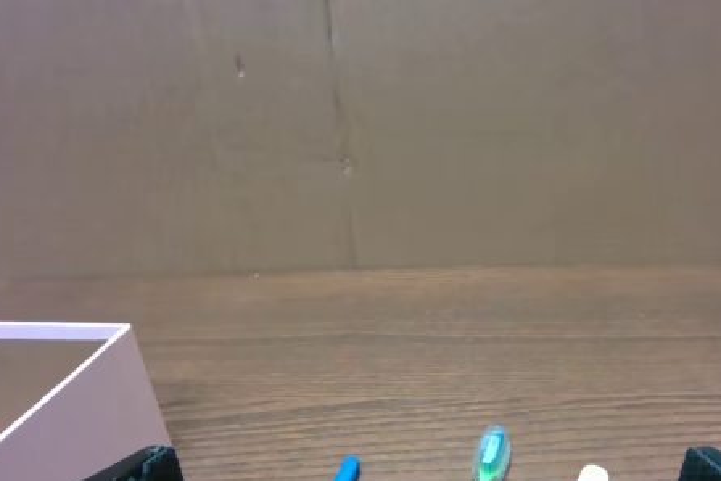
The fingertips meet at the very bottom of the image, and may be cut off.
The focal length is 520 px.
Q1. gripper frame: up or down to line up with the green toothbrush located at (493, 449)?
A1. It's down in the gripper's frame.

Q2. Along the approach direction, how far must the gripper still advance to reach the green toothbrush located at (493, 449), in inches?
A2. Estimated 7.5 in.

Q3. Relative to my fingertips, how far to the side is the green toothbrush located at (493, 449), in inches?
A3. 1.8 in to the right.

